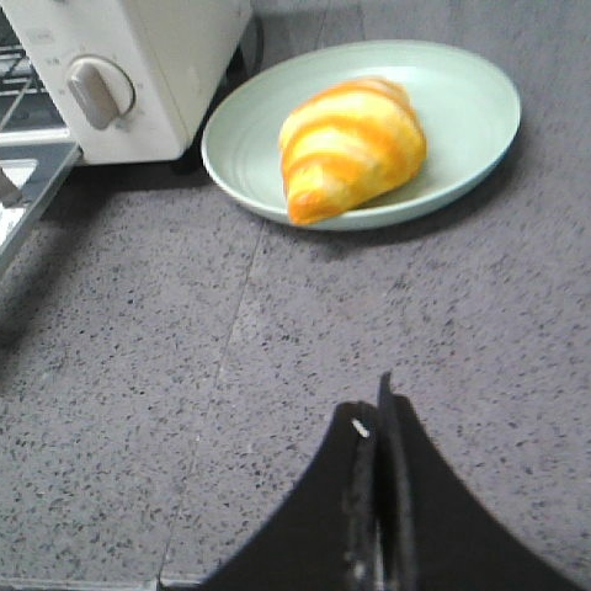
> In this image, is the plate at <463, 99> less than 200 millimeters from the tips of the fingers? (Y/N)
N
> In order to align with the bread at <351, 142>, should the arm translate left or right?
left
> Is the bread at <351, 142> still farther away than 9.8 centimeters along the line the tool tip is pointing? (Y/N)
Y
